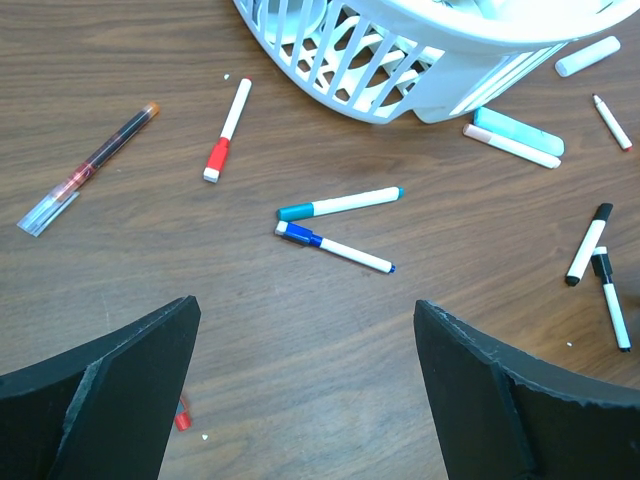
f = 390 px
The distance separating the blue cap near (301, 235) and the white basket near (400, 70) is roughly 6.0 inches.
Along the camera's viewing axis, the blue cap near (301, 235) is 12.9 inches out.
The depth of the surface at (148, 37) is 13.9 inches.
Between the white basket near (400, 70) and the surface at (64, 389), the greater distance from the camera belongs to the white basket near (400, 70).
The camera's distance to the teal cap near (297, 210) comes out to 13.2 inches.
